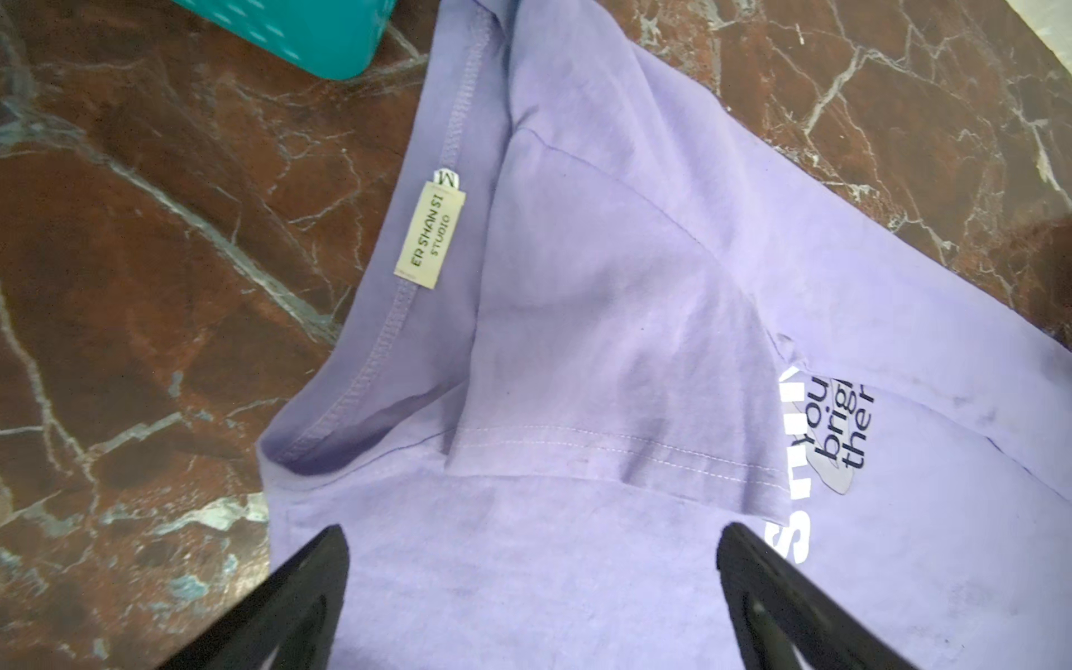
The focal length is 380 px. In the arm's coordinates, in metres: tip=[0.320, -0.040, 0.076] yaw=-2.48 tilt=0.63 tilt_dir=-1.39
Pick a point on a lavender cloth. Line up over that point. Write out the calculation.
Lavender cloth: at (534, 436)
Spot straight below the gripper: (479, 479)
Error right in the picture ≈ 0.023 m
Error up in the picture ≈ 0.015 m
Picture right, in the arm's axes = (cos(yaw), sin(yaw)) = (cos(-2.48), sin(-2.48)) = (-0.789, -0.614)
Picture up, in the arm's axes = (-sin(yaw), cos(yaw)) = (0.614, -0.789)
Move = error right · picture right + error up · picture up = 0.023 · (-0.789, -0.614) + 0.015 · (0.614, -0.789) = (-0.009, -0.026) m
Target = tip + move = (0.320, -0.040) + (-0.009, -0.026) = (0.311, -0.066) m
Distance to move = √((-0.009)² + (-0.026)²) = 0.028 m
Lined up before moving (within 0.02 m)? 0.028 ≥ 0.02, so no
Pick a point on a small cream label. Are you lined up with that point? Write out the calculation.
Small cream label: at (437, 213)
Spot straight below the gripper: (479, 479)
Error right in the picture ≈ -0.020 m
Error up in the picture ≈ 0.102 m
Picture right, in the arm's axes = (cos(yaw), sin(yaw)) = (cos(-2.48), sin(-2.48)) = (-0.789, -0.614)
Picture up, in the arm's axes = (-sin(yaw), cos(yaw)) = (0.614, -0.789)
Move = error right · picture right + error up · picture up = -0.020 · (-0.789, -0.614) + 0.102 · (0.614, -0.789) = (0.078, -0.068) m
Target = tip + move = (0.320, -0.040) + (0.078, -0.068) = (0.398, -0.108) m
Distance to move = √(0.078² + (-0.068)²) = 0.103 m
Lined up (within 0.02 m)? 0.103 ≥ 0.02, so no
